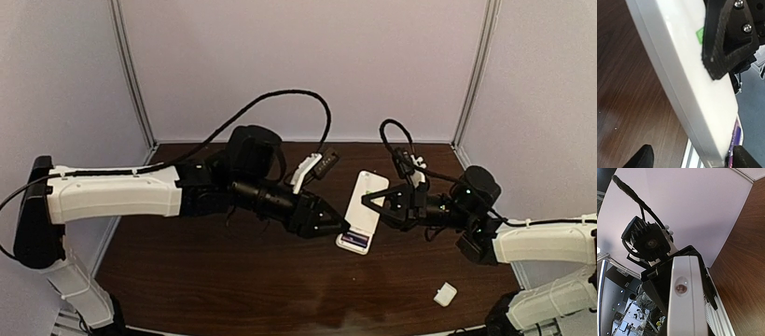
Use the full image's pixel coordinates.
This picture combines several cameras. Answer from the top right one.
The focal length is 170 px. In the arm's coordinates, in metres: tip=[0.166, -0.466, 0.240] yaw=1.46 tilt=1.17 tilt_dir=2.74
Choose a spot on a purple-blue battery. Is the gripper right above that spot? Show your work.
Purple-blue battery: at (737, 134)
Spot straight below the gripper: (692, 153)
Offset right in the picture ≈ 0.034 m
Offset up in the picture ≈ 0.015 m
Picture right, in the arm's axes = (cos(yaw), sin(yaw)) = (cos(1.46), sin(1.46)) = (0.111, 0.994)
Picture up, in the arm's axes = (-sin(yaw), cos(yaw)) = (-0.994, 0.111)
Move = offset right × picture right + offset up × picture up = 0.034 × (0.111, 0.994) + 0.015 × (-0.994, 0.111) = (-0.011, 0.035) m
Target = tip + move = (0.166, -0.466) + (-0.011, 0.035) = (0.155, -0.431) m
Length of the move = √((-0.011)² + 0.035²) = 0.037 m
Lined up (within 0.02 m)? 0.037 ≥ 0.02, so no
